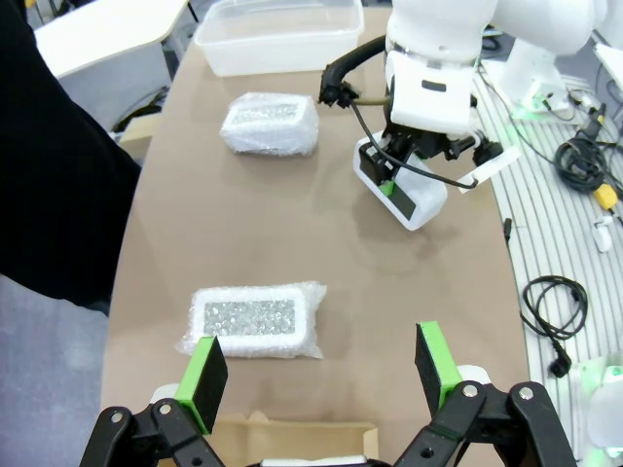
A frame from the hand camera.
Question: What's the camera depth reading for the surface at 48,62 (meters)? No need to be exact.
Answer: 0.87 meters

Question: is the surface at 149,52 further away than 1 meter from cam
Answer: yes

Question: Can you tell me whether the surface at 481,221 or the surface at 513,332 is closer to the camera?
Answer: the surface at 513,332

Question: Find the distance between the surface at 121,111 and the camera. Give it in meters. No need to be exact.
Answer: 1.97 meters

